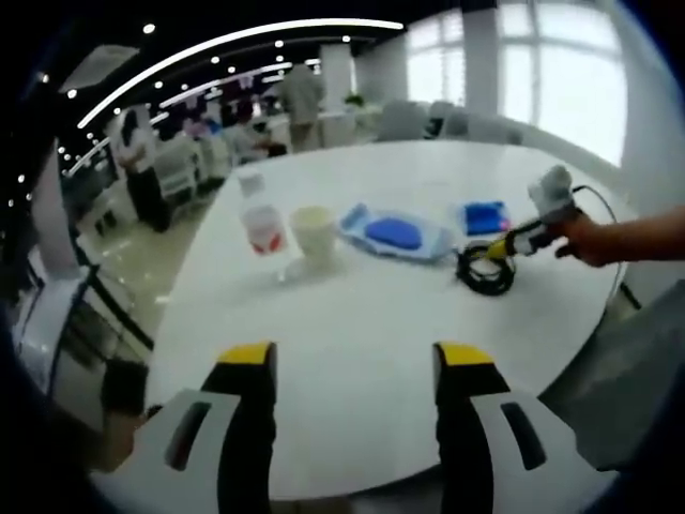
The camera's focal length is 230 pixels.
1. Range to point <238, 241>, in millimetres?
451
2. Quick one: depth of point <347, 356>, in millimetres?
248
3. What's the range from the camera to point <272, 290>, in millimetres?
337
